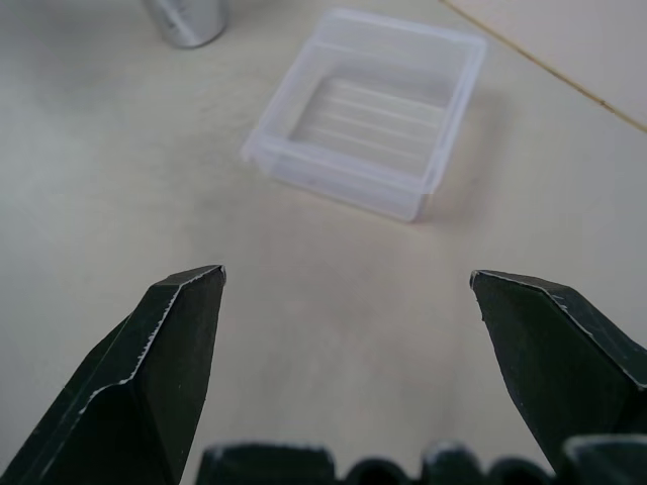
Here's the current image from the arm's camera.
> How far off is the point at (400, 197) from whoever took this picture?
20.6 centimeters.
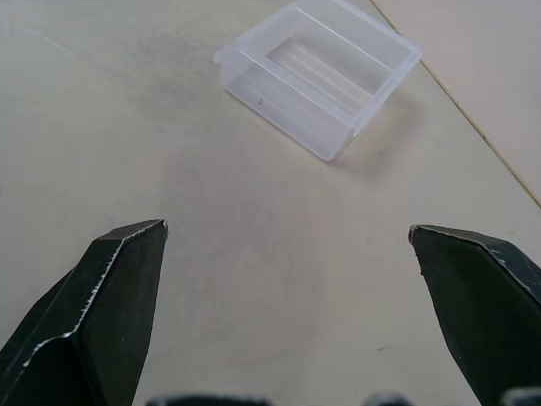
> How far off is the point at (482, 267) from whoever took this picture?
7.4 centimeters.
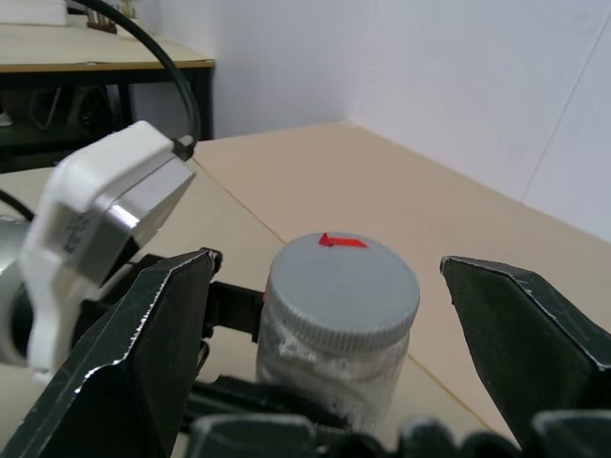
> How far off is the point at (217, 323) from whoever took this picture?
18.6 centimeters.
